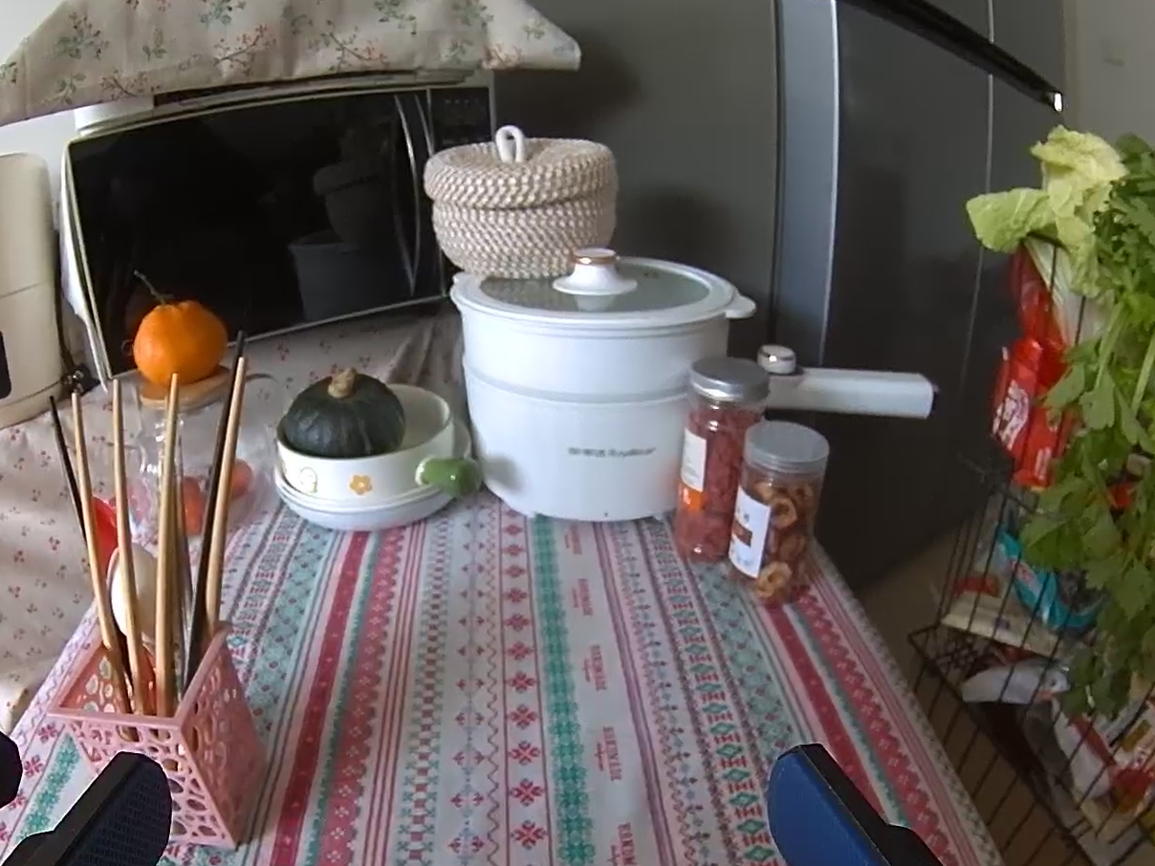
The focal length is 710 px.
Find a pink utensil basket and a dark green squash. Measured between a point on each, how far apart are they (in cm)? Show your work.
Pink utensil basket: at (208, 747), depth: about 31.6 cm
Dark green squash: at (346, 415), depth: about 56.5 cm
Offset in the image plane: about 20.4 cm
Depth offset = 56.5 - 31.6 = 24.9 cm
Total distance = sqrt(offset in the image plane^2 + depth offset^2) = sqrt(20.4^2 + 24.9^2) = 32.2 cm
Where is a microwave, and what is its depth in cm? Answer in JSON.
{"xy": [272, 204], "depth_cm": 63.8}
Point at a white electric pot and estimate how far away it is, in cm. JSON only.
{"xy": [579, 363], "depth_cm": 49.4}
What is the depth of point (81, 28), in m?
0.429
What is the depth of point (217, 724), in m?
0.331
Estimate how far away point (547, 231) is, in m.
0.540
